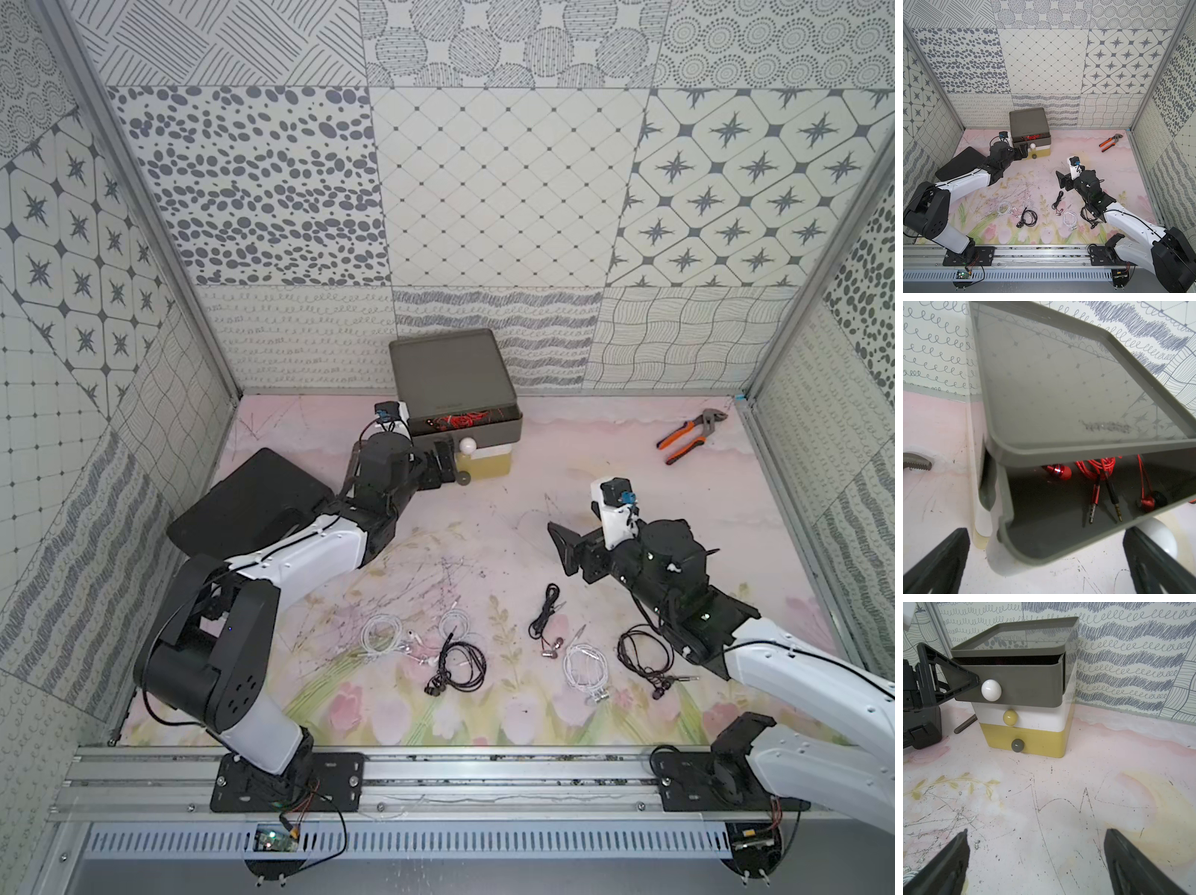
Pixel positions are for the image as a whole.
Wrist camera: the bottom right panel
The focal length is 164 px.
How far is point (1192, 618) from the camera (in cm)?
32.2
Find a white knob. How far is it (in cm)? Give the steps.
Location: (991, 690)
Edges: (981, 690), (1001, 690)
Size in pixels = 1001 - 981 = 20 px
Real size: about 3.3 cm
Distance = focal length * real size / size in pixels = 164 * 3.3 / 20 = 27.1 cm
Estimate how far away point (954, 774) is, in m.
0.38
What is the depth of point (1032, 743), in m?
0.36
